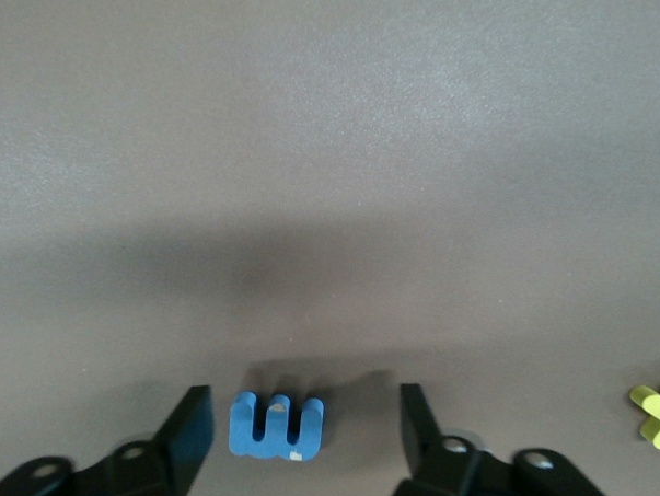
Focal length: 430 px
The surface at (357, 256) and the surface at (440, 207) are 3.6 cm apart.
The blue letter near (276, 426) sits 16.3 cm from the camera.
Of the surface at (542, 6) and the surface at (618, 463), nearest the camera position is the surface at (542, 6).
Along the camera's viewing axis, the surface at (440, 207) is 15.6 cm out.
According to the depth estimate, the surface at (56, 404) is 17.3 cm from the camera.
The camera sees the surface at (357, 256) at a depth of 16.0 cm.
